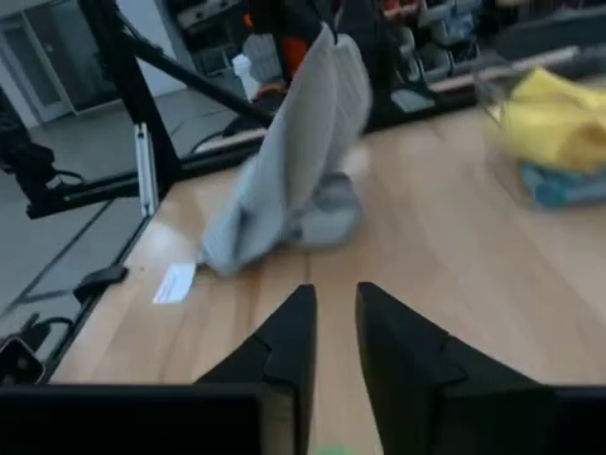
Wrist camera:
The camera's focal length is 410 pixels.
Input: In the camera view, which side of the white tag @ (179, 278), left or right, faces away from the gripper?
Output: Left.
Input: From the camera's view, is it false that the white tag @ (179, 278) is to the right of the gripper?
Output: Yes.
